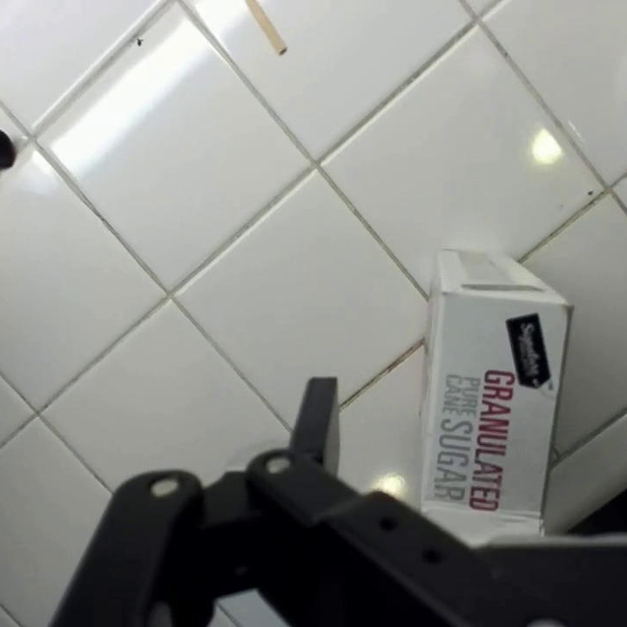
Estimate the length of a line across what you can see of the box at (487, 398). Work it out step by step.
Actual span ≈ 3.9 cm
Edge pixels: (425, 390), (555, 408)
Apparent span = sqrt((555 - 425)^2 + (408 - 390)^2) = 131 px
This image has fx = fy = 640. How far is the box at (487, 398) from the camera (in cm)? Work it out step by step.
Depth = focal length * actual span / apparent span = 640 * 3.9 / 131 = 19.1 cm
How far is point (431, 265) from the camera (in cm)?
35.0
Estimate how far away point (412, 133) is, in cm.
34.0
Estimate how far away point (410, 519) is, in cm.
9.3
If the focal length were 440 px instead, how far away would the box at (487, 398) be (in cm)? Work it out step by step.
Depth = focal length * actual span / apparent span = 440 * 3.9 / 131 = 13.1 cm
